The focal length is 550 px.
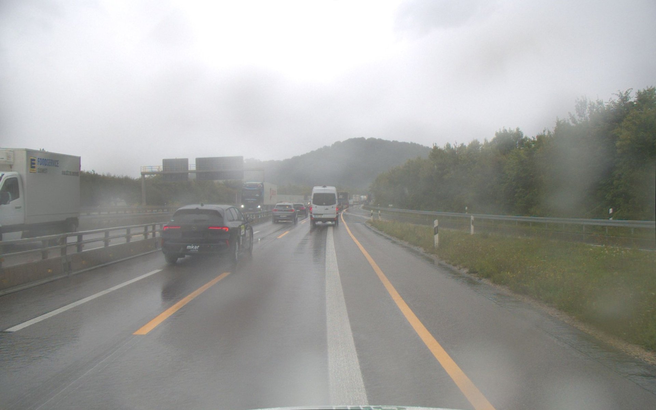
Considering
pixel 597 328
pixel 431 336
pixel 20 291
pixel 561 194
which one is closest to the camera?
pixel 431 336

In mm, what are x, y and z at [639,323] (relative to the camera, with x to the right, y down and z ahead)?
(3666, 1395, 6611)

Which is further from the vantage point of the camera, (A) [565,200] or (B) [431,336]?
(A) [565,200]

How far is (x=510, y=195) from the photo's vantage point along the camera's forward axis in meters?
48.0

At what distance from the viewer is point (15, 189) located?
1741 centimetres

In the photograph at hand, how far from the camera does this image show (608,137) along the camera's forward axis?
36797 mm

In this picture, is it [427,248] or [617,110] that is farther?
[617,110]

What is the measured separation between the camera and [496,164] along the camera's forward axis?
50.5m

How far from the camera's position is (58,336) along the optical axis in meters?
11.6

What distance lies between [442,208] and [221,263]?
180 ft

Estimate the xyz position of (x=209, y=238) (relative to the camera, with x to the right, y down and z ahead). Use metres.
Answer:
(-2.82, 0.81, 12.55)

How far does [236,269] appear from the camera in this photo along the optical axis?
43.4ft

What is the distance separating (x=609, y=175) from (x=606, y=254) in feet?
72.5

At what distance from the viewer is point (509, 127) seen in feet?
222

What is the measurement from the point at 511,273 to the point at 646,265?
15.0 ft

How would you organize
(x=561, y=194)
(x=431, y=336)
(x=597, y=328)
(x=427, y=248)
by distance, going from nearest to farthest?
(x=431, y=336) < (x=597, y=328) < (x=427, y=248) < (x=561, y=194)

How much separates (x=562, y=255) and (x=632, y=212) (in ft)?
61.3

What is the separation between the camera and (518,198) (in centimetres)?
4621

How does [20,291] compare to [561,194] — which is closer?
[20,291]

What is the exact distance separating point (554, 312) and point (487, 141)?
5717 cm

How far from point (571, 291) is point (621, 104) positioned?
31948 mm

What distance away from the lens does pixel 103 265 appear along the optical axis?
13.0 m

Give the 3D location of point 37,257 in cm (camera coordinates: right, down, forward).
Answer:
(-564, 102, 1051)
